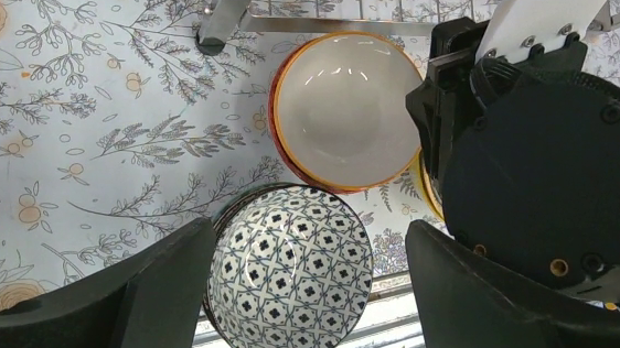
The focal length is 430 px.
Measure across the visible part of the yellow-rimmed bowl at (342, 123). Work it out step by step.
True size ≈ 11.6 cm
Opposite edges: (344, 192), (346, 32)
Size in the image = √((346 − 344)² + (192 − 32)²) = 160 px
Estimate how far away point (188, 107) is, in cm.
33.1
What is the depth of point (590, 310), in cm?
7.4
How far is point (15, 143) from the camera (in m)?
0.287
